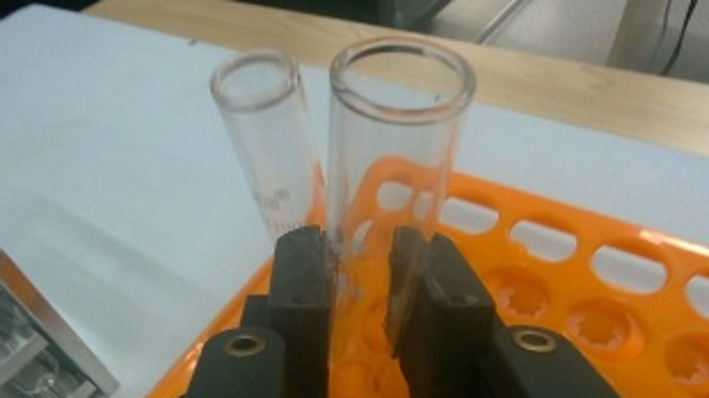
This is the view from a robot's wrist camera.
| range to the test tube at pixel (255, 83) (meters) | 0.08 |
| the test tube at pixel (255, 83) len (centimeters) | 3 |
